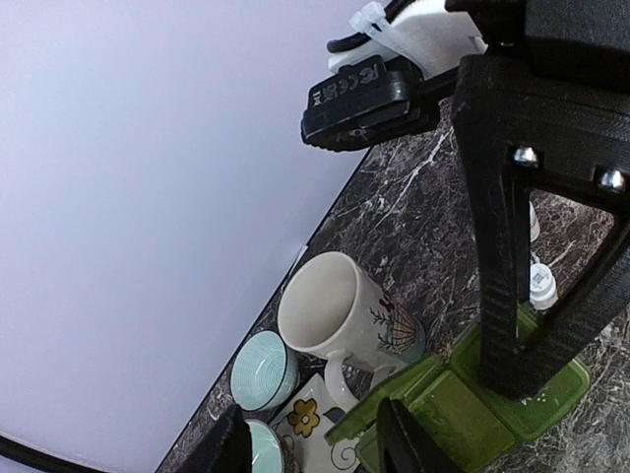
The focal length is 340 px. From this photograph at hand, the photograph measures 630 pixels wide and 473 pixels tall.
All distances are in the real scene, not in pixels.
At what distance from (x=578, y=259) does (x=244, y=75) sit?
515mm

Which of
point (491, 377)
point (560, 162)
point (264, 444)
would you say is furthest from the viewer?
point (264, 444)

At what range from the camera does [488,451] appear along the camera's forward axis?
0.263 feet

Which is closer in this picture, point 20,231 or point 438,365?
point 438,365

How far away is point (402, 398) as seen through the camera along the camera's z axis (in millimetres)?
104

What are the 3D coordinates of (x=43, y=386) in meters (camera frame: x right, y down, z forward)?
(-0.464, 0.262, 0.429)

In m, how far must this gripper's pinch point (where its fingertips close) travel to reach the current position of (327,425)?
0.303

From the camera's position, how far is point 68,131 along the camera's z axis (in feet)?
1.258

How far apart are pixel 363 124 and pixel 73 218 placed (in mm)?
472

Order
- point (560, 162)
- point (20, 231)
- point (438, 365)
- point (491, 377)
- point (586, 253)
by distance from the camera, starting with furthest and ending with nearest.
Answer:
1. point (20, 231)
2. point (586, 253)
3. point (438, 365)
4. point (491, 377)
5. point (560, 162)

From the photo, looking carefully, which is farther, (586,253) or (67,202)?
(67,202)

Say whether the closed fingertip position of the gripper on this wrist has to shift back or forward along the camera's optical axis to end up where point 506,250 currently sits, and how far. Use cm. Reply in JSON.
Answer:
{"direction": "back", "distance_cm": 2.0}

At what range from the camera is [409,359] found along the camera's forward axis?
0.311 m

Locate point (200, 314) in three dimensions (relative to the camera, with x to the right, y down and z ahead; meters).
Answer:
(-0.183, 0.132, 0.553)

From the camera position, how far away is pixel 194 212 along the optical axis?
50.8cm

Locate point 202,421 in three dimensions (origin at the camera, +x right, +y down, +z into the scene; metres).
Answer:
(-0.188, 0.329, 0.526)

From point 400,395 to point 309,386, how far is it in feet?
1.033

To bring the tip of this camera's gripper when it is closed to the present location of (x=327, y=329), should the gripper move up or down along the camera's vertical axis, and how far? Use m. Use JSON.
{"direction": "down", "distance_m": 0.038}

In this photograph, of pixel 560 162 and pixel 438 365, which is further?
pixel 438 365

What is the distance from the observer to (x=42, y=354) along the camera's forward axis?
422mm

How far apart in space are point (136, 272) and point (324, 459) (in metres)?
0.382

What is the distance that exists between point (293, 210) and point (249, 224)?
0.085 m

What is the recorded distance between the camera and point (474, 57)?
0.065 m

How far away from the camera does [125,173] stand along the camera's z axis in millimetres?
442

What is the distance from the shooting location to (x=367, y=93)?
0.356 feet

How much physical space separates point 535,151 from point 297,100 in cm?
53.4

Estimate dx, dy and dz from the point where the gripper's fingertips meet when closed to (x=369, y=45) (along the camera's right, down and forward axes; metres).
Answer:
(0.020, -0.121, 0.012)
